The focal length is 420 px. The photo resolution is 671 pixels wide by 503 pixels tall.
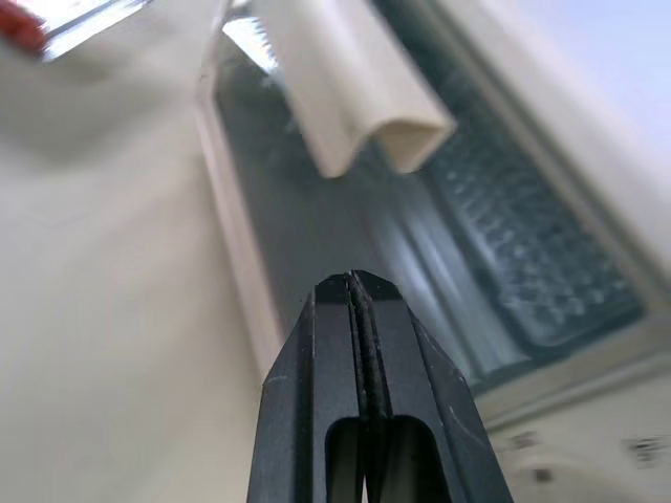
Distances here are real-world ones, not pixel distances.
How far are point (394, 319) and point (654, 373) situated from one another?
6.1 cm

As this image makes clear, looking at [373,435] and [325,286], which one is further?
[325,286]

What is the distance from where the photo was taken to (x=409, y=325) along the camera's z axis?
73 millimetres

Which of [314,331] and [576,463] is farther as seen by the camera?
[576,463]

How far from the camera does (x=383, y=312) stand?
2.92 inches

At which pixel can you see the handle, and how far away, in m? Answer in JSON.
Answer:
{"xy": [350, 89], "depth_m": 0.100}

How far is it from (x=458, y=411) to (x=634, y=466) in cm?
6.0

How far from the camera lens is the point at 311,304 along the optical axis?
79 millimetres

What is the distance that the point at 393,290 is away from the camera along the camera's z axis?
0.08m

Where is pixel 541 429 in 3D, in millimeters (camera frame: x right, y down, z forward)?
(56, 47, 109)

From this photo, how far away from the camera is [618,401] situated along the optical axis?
93 mm

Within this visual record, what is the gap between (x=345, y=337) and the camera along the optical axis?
70 millimetres

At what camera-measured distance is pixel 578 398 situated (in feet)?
0.34

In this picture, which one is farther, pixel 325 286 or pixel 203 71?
pixel 203 71

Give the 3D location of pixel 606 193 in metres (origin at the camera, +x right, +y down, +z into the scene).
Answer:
(0.062, -0.013, 0.092)

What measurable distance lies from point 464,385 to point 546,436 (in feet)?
0.20

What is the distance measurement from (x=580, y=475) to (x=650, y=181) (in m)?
0.07

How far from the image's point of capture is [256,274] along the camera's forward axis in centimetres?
21.9
